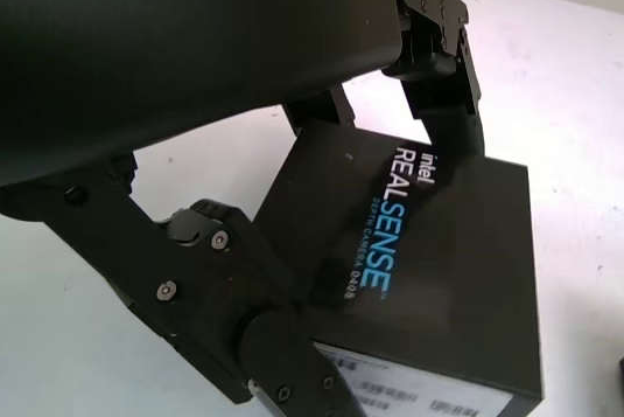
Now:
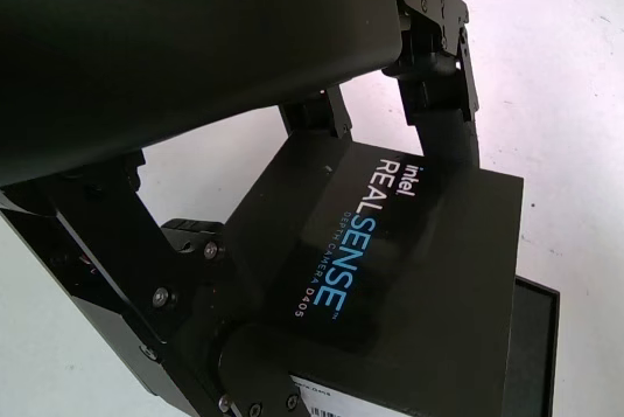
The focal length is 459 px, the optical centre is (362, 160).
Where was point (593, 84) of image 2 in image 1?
out of view
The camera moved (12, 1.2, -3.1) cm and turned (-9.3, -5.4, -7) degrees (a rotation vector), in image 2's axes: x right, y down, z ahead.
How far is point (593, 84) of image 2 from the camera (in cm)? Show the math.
Same point in image 1: out of view, so can't triangulate
Estimated depth: about 30.2 cm
